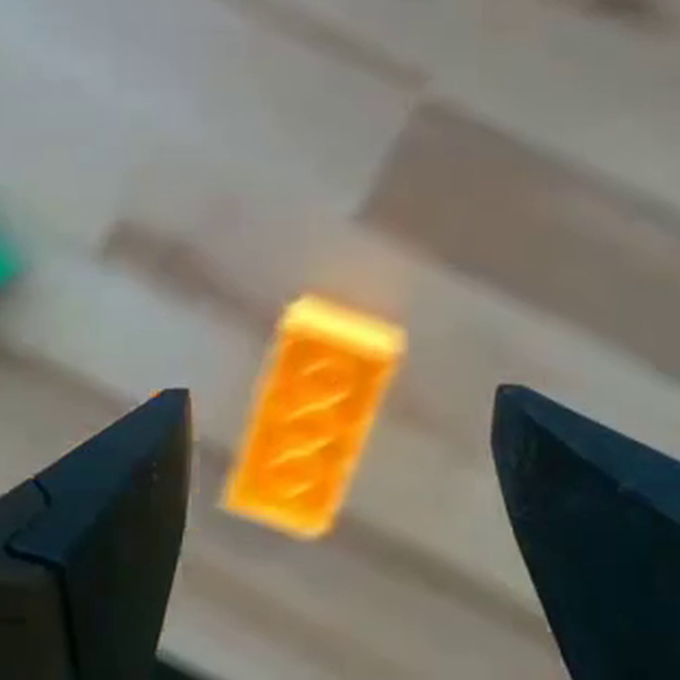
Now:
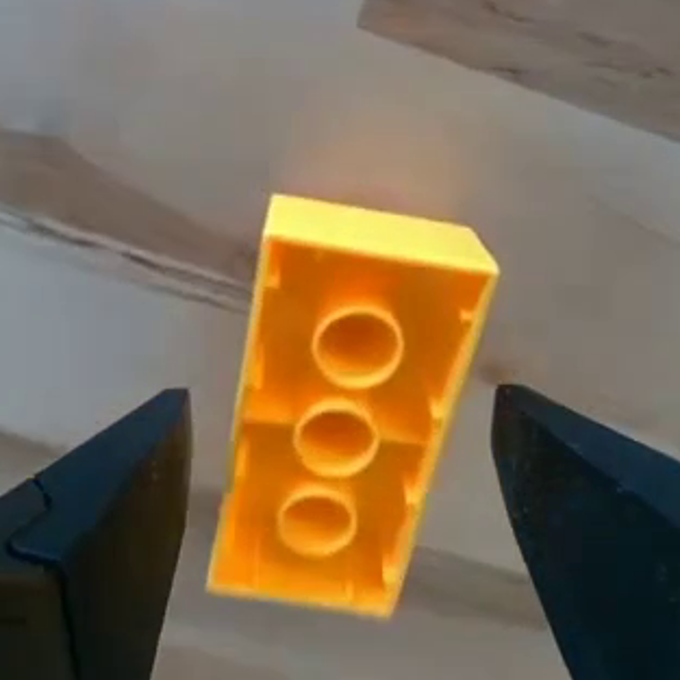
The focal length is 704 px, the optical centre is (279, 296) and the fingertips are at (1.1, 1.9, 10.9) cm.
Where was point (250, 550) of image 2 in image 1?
[247, 491]
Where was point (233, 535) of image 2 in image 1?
[239, 481]
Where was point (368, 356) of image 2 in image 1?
[331, 384]
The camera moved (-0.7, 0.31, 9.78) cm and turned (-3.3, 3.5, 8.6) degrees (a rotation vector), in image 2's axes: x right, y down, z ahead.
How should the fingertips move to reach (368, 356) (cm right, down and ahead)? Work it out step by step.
Match in image 1: (331, 384)
Lens distortion: small
Corrected for the turn = (331, 384) rotated by (3.3, -3.5, -8.6) degrees = (297, 338)
Disparity in x = 297 - 368 = -71 px
Pixels from centre = 297 - 279 = 18 px
Depth = (focal length * move right - pixels from centre * move ahead) / disparity = (704 * (-0.7) - 18 * 9.78) / (-71) = (-492.8 - 176.04) / (-71) = -668.84 / (-71) = 9.4 cm
Right of the camera = (x - centre x) * depth / focal length = (368 - 279) * 9.4 / 704 = 1.2 cm
Down from the camera = (y - centre y) * depth / focal length = (356 - 296) * 9.4 / 704 = 0.8 cm
Offset = (right, down, depth) - fingertips = (1.2, 0.8, 9.4) - (1.1, 1.9, 10.9) = (0.1, -1.1, -1.5) cm
Between the fingers? maybe
